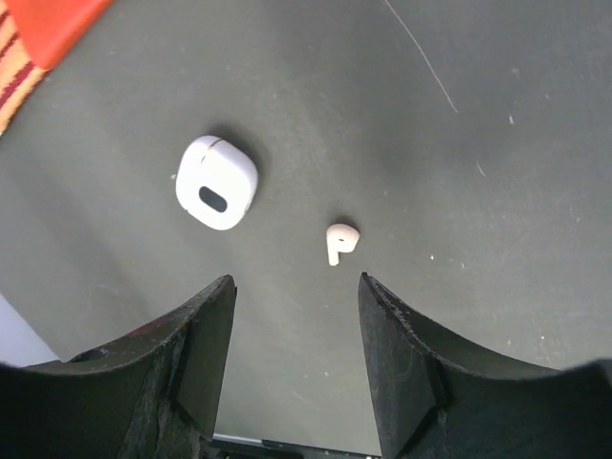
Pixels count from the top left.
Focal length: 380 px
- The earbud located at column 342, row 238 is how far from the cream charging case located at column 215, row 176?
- ~3.0 inches
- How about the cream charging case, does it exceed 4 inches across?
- nope
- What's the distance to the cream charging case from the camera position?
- It's roughly 8.0 inches from the lens.
